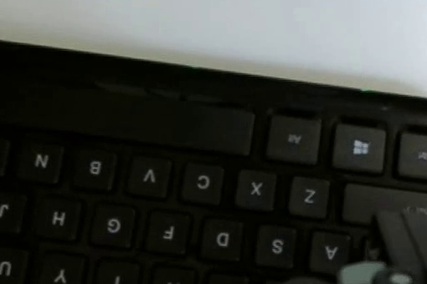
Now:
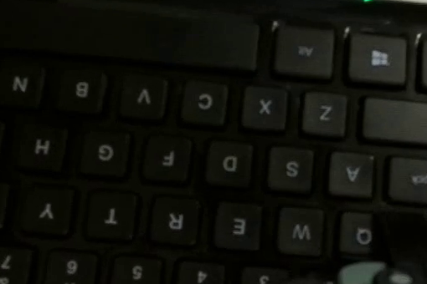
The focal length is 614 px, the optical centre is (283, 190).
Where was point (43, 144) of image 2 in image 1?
[60, 216]
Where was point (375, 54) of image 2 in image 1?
[357, 144]
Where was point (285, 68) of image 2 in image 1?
[276, 154]
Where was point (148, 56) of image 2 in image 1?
[155, 139]
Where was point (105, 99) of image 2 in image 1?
[115, 177]
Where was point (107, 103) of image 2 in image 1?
[117, 180]
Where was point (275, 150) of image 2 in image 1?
[263, 228]
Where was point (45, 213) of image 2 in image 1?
[59, 278]
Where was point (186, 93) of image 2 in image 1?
[186, 174]
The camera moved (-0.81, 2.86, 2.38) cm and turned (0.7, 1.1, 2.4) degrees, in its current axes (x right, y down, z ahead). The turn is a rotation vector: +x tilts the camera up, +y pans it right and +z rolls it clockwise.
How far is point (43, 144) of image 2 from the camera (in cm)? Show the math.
In image 1: (60, 216)
Lens distortion: small
With the camera's turn undone = (60, 216) rotated by (-0.7, -1.1, -2.4) degrees = (48, 233)
Disparity in y = 233 − 144 = 89 px
Pixels from centre = 233 − 190 = 43 px
Depth = (focal length × move down − pixels from centre × move ahead) / disparity = (614 × 2.86 − 43 × 2.38) / 89 = (1756.04 − 102.34) / 89 = 1653.7 / 89 = 18.6 cm
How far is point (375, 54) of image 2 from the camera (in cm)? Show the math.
In image 1: (357, 144)
Lens distortion: small
With the camera's turn undone = (357, 144) rotated by (-0.7, -1.1, -2.4) degrees = (343, 149)
Disparity in y = 149 − 54 = 95 px
Pixels from centre = 149 − 190 = -41 px
Depth = (focal length × move down − pixels from centre × move ahead) / disparity = (614 × 2.86 − (-41) × 2.38) / 95 = (1756.04 − (-97.58)) / 95 = 1853.62 / 95 = 19.5 cm
